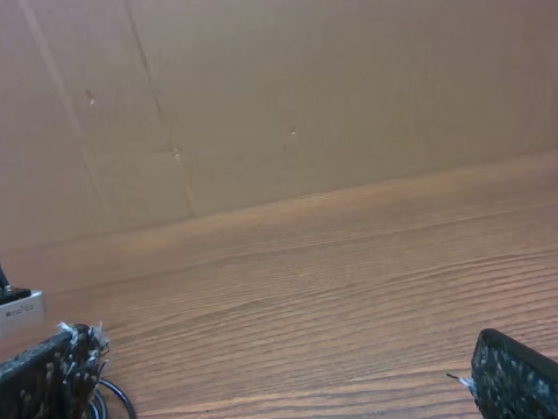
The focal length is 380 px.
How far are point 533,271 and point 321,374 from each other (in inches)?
9.09

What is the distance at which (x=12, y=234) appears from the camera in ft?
2.220

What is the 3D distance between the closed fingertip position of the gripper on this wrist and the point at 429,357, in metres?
0.249

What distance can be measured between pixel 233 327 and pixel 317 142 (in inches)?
13.08

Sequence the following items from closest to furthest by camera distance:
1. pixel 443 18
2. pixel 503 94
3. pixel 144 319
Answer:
1. pixel 144 319
2. pixel 443 18
3. pixel 503 94

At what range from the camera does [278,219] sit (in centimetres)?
57.8

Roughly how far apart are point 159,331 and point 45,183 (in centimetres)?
38.9

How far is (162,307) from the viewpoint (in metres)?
0.437

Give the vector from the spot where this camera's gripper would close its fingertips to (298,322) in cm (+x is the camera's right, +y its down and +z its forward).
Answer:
(1.6, 7.6, 27.1)

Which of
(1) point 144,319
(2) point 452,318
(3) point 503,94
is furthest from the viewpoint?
(3) point 503,94

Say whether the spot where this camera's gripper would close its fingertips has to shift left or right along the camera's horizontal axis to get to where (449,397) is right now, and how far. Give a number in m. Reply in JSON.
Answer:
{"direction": "right", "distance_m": 0.119}

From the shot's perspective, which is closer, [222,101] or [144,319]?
[144,319]

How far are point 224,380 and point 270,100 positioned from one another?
400 mm

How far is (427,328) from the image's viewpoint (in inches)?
12.73

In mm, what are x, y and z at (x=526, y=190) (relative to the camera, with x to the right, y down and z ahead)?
(335, -26, 495)

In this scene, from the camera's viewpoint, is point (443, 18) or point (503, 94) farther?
point (503, 94)

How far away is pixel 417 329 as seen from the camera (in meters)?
0.326

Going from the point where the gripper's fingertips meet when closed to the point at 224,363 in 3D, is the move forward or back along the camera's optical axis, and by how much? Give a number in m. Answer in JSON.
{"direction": "forward", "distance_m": 0.246}

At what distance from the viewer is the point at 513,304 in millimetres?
325

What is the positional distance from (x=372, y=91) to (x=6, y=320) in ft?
1.692

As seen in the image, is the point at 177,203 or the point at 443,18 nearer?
the point at 443,18

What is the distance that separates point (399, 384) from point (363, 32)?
460 mm

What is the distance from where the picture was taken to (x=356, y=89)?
56.5 centimetres

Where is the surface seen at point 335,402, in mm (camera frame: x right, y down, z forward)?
(43, 145, 282)

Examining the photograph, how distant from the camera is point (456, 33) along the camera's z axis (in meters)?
0.529

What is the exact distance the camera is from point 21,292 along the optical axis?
0.975 ft

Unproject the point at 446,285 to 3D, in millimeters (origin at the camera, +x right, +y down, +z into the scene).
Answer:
(166, 75, 365)
